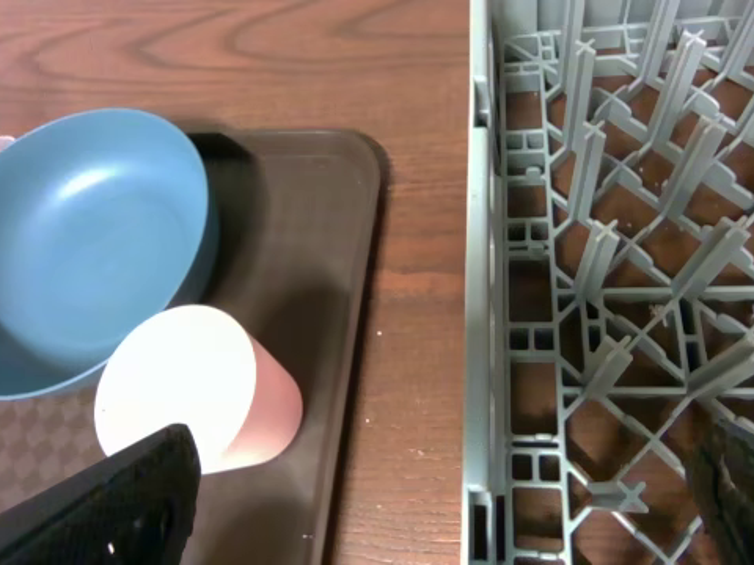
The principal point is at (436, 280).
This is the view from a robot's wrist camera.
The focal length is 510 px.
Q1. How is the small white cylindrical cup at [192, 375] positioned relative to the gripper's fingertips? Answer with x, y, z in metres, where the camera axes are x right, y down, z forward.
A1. -0.108, 0.008, 0.130

